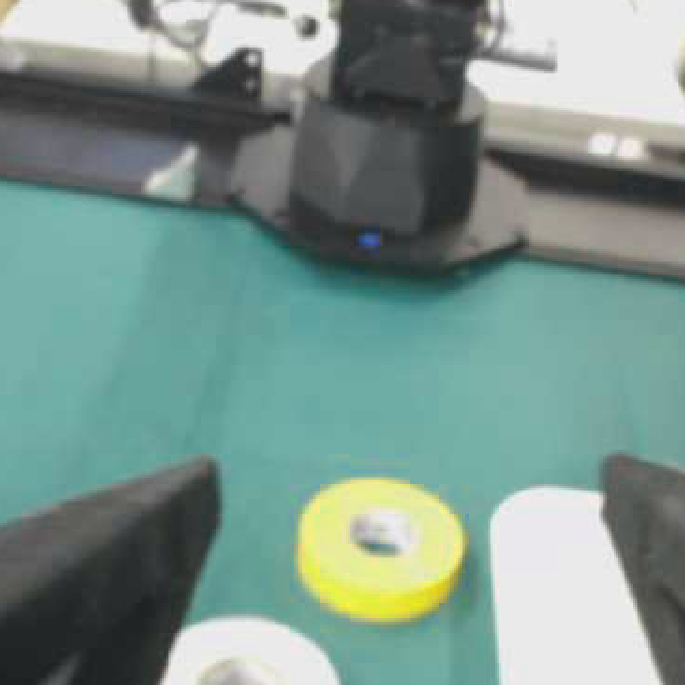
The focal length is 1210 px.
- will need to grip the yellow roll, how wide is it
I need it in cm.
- It's about 7.3 centimeters across.
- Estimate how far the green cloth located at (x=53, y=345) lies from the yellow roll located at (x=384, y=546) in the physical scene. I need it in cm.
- Somewhere around 22.0 centimeters.
